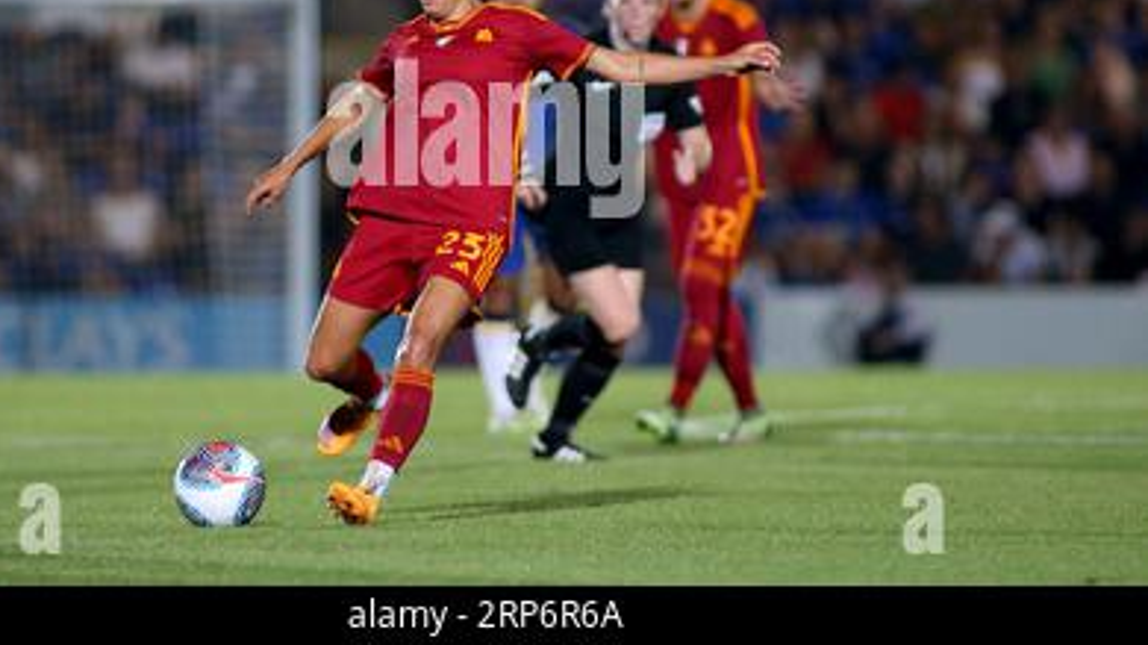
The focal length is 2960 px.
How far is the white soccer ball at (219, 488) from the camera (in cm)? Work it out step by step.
Edge pixels: (171, 484), (266, 484)
Physical span: about 32.5 cm
Span in the image = 266 - 171 = 95 px
Distance from the camera = focal length * physical span / span in the image = 2960 * 32.5 / 95 = 1012.6 cm
